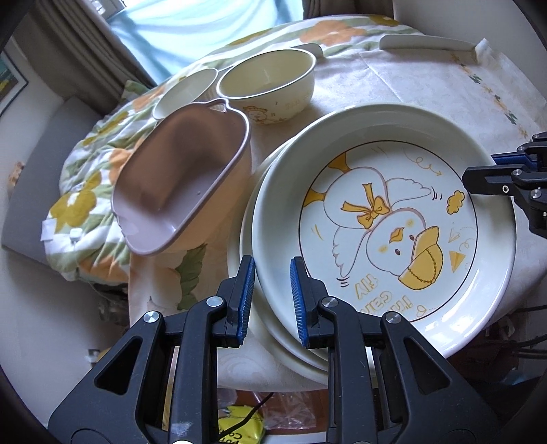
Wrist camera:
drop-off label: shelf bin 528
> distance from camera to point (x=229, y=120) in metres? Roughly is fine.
Approximately 0.19 m.
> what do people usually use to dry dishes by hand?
a tea towel
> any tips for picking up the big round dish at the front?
grip the rim gently and keep it level
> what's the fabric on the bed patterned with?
it has a leafy, floral-looking print in green, yellow and orange on a pale background.
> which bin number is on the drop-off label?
bin 528
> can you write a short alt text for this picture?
a robot gripper reaches toward dishes and bowls on a table, with a bed and a curtained window behind.
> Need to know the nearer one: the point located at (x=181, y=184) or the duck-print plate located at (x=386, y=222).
The duck-print plate.
